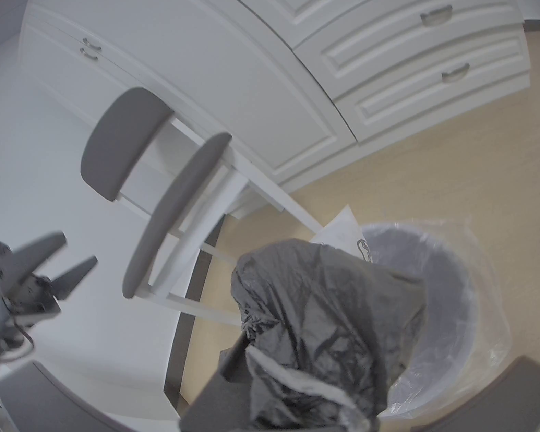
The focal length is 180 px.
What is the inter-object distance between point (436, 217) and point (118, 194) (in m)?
0.981

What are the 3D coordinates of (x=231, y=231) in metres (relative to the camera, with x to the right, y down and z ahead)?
(-0.242, 0.099, 1.095)

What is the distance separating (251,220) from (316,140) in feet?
1.815

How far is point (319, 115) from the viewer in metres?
0.511

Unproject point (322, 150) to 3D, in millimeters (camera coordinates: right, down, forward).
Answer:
(192, -240, 617)

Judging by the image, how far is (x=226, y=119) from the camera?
56.5 centimetres

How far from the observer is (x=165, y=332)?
0.741m

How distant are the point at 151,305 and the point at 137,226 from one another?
429 mm

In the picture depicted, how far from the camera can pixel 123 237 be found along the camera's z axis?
0.769 m

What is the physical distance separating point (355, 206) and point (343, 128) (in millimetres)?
262

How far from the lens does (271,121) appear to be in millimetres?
557

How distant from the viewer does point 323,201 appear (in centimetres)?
66.0

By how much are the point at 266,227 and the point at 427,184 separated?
0.660 meters

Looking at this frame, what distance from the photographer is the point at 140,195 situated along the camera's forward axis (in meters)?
0.897

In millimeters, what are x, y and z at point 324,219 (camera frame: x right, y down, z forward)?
(194, 12, 611)

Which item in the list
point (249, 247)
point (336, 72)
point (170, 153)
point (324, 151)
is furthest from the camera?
point (249, 247)

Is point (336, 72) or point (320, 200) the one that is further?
point (320, 200)

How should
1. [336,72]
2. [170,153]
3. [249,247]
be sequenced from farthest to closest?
[249,247] > [170,153] > [336,72]

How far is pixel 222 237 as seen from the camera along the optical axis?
3.753ft

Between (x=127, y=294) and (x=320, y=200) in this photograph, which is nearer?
(x=127, y=294)

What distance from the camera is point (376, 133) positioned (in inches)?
20.51

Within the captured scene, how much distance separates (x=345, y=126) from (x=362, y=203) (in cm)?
26.0

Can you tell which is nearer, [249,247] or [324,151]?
[324,151]
